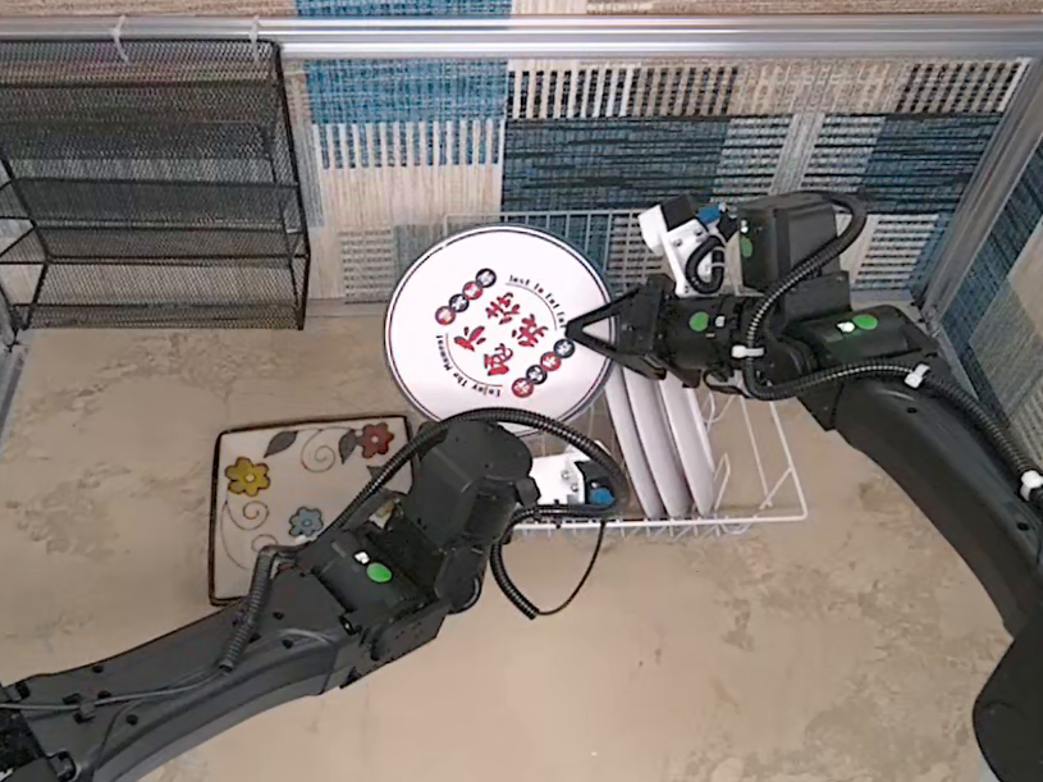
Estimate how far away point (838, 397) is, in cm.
61.5
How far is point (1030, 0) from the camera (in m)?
0.965
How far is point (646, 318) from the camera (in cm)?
73.4
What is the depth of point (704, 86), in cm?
104.5
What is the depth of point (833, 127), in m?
1.083
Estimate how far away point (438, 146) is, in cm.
109.8
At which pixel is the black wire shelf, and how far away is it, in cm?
(126, 184), 112.1 cm
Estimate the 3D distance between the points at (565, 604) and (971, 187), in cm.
78.3
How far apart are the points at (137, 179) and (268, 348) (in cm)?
24.8
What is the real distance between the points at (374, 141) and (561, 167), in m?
0.217
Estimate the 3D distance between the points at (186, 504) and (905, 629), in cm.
74.2
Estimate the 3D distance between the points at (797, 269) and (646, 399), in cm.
28.8
